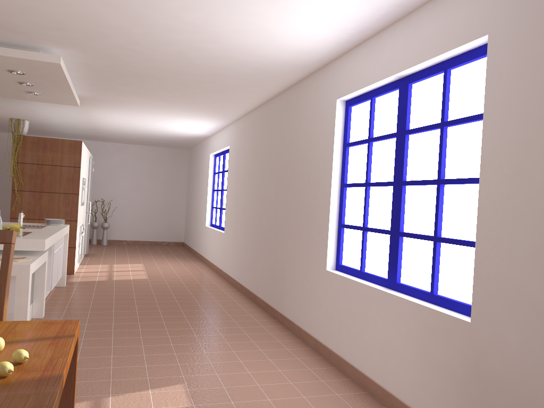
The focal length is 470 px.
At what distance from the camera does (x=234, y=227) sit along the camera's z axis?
7.09 m

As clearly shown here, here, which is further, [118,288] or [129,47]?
[118,288]

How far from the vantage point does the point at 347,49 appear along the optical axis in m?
3.74

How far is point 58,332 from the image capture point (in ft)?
5.46

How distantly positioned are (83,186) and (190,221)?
3.86m

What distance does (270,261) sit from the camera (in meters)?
5.39

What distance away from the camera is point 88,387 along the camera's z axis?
2.99 m

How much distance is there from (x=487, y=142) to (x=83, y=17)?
9.38 ft

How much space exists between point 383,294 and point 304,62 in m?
2.18

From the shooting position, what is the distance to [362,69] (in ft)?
11.7

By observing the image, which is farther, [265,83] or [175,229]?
[175,229]

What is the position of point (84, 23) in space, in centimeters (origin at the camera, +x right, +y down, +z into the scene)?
(-140, -135, 351)

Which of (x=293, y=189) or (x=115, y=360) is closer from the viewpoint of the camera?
(x=115, y=360)

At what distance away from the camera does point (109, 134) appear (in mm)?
9985

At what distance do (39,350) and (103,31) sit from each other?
2.90 meters

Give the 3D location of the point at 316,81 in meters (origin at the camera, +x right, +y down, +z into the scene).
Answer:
(0.41, -1.14, 4.39)

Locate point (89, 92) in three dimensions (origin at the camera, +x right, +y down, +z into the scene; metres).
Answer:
(-2.30, -1.41, 5.93)

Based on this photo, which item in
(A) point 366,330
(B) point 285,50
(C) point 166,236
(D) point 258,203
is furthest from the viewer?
(C) point 166,236

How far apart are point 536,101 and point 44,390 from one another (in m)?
2.12

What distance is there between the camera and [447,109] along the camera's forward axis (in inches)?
109

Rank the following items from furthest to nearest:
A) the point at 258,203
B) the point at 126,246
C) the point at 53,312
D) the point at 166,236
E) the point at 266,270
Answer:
1. the point at 166,236
2. the point at 126,246
3. the point at 258,203
4. the point at 266,270
5. the point at 53,312

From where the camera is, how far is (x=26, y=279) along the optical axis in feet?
12.1

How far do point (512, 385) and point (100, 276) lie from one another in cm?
611
